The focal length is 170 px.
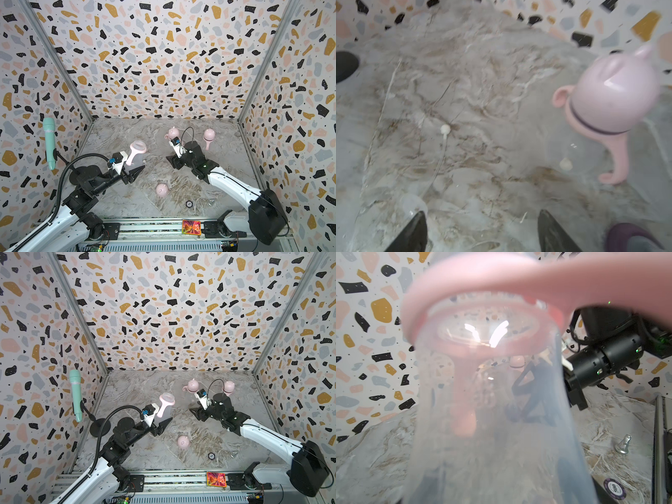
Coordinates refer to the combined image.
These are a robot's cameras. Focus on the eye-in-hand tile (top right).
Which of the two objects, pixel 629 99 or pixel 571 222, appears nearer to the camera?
pixel 629 99

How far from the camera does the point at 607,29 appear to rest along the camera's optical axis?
0.44 metres

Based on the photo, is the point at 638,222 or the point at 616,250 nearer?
the point at 616,250

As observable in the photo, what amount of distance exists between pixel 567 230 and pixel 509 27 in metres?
0.49

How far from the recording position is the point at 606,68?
166 millimetres

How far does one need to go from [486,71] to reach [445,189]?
0.874 ft

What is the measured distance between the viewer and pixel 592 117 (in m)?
0.18

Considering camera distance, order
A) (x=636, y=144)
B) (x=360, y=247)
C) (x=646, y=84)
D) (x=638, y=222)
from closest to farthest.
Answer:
(x=646, y=84), (x=360, y=247), (x=638, y=222), (x=636, y=144)

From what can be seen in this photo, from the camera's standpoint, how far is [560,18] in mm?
488

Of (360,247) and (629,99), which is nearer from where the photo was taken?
(629,99)

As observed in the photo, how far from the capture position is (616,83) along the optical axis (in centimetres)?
16.2

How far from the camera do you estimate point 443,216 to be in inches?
10.04

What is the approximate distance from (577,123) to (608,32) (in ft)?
1.18

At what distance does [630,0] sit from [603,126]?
353mm

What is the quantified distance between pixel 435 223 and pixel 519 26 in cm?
51.3

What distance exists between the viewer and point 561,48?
1.543 feet

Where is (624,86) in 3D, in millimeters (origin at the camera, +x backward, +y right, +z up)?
(-160, 100, 31)

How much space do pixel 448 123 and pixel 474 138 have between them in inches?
2.41

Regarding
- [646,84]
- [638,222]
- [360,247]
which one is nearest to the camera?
[646,84]

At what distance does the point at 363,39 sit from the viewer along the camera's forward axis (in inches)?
20.41

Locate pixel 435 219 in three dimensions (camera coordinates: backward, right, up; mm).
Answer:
(-252, -104, -132)

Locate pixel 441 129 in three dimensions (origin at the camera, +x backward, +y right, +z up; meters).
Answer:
(-0.317, -0.121, -0.005)

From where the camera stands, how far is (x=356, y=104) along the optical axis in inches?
13.86
